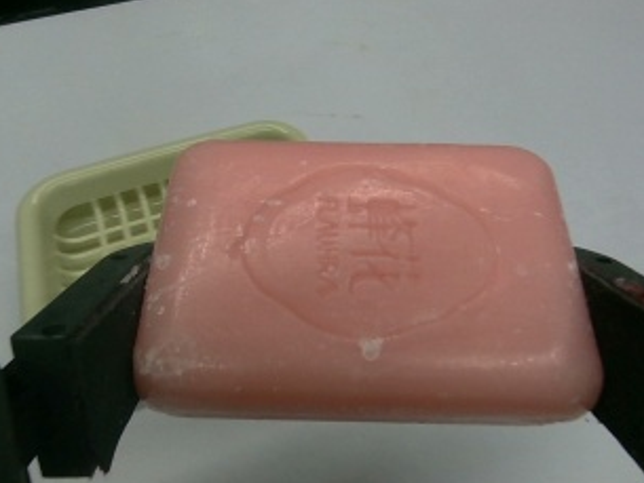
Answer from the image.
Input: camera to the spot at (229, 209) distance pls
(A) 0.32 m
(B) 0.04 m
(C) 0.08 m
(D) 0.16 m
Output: (C)
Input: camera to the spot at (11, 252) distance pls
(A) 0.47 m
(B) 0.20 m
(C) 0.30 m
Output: (B)
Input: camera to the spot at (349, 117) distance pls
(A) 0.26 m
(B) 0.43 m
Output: (A)
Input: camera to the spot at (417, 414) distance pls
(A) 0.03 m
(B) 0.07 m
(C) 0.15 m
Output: (B)
